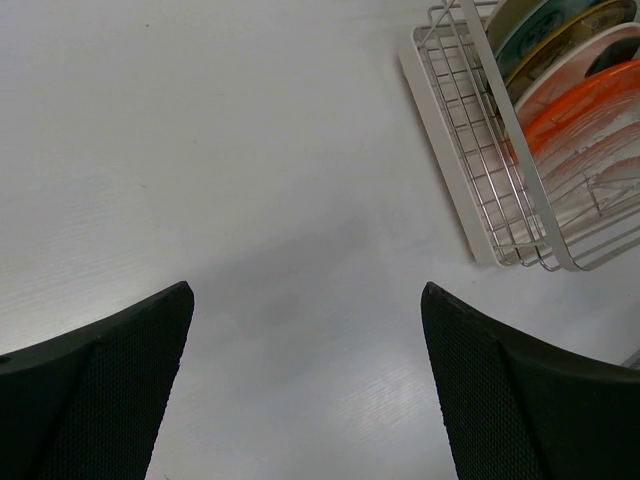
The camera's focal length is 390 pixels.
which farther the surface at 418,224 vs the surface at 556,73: the surface at 418,224
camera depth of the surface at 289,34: 0.432 m
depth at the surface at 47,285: 0.318 m
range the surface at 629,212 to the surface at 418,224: 0.307 m
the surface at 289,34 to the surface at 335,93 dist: 0.081 m
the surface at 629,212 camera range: 0.518 m
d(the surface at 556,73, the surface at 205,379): 0.430 m
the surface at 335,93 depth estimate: 0.441 m
